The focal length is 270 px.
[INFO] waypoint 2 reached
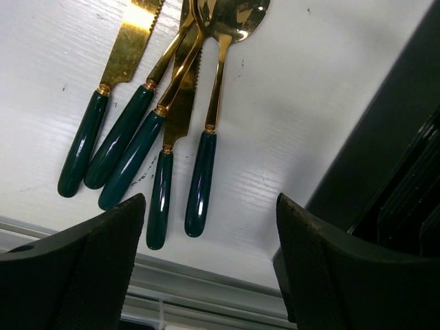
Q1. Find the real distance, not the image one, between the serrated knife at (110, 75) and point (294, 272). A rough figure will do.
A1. Around 149 mm

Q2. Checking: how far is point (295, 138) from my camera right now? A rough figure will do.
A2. Around 192 mm

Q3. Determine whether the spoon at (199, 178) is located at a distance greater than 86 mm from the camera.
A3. Yes

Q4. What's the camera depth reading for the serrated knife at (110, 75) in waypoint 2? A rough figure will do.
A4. Around 164 mm

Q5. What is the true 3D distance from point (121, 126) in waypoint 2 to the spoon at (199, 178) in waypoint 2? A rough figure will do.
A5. Around 63 mm

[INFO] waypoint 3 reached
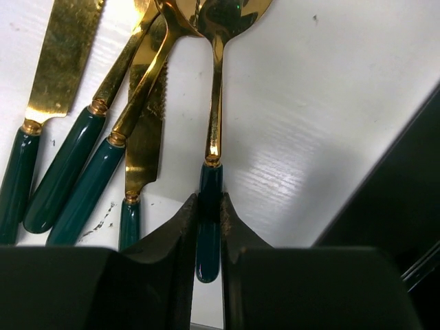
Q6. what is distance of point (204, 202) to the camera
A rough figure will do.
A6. Around 139 mm

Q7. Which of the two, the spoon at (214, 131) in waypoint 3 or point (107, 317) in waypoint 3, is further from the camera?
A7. The spoon at (214, 131) in waypoint 3

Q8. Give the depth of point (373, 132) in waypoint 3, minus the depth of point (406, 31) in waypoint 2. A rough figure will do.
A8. -31 mm

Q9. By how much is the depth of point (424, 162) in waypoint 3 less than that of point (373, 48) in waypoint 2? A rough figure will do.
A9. 54 mm

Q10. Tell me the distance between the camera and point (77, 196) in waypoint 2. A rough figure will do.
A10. Around 199 mm

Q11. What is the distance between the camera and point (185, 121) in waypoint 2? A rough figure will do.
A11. Around 179 mm

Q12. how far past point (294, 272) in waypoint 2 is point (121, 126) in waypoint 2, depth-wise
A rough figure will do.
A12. Around 63 mm

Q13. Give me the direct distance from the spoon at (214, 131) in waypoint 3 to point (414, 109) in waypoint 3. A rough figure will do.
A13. Around 98 mm

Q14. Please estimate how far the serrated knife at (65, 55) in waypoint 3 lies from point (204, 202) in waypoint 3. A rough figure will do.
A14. Around 90 mm

